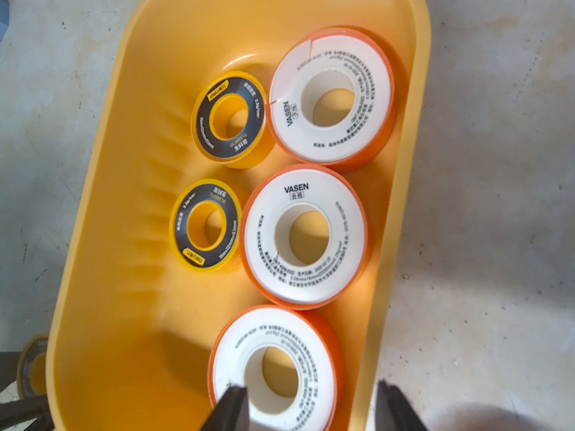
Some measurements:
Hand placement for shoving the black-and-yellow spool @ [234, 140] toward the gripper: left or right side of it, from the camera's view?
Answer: left
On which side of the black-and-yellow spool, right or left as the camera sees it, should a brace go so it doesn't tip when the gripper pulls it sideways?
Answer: right
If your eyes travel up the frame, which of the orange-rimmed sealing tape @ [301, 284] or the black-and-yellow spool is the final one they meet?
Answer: the black-and-yellow spool
